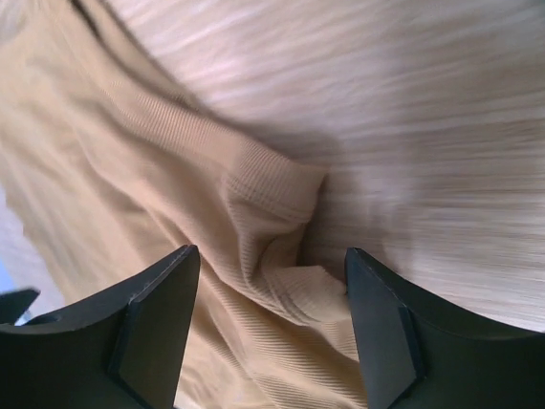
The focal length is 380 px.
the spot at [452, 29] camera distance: 11 cm
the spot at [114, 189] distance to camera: 28 cm
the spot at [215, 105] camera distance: 19 cm
